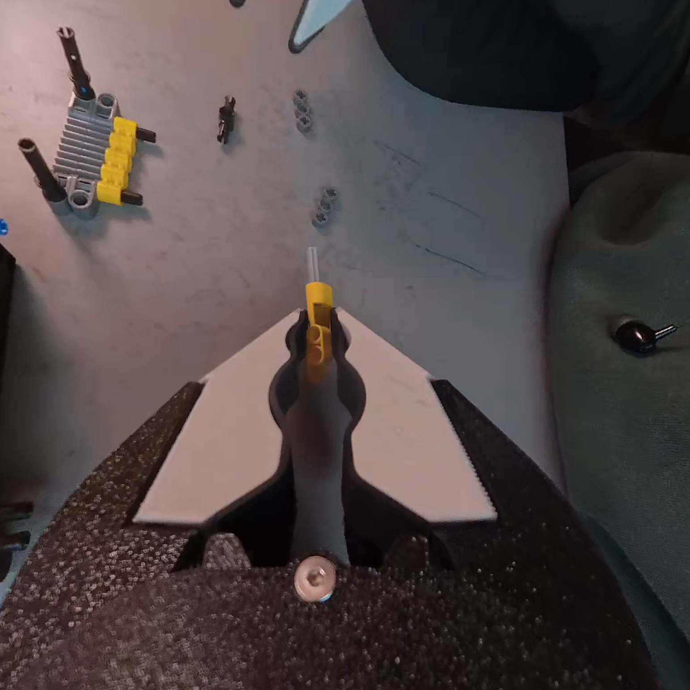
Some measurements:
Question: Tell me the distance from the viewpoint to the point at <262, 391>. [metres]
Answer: 0.091 m.

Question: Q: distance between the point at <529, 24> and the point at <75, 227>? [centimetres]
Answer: 30.8 cm.

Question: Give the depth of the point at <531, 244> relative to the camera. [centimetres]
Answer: 22.7 cm.

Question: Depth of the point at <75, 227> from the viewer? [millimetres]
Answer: 135 mm.

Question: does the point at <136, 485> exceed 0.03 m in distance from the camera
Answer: Yes.

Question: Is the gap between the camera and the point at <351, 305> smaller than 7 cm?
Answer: No.

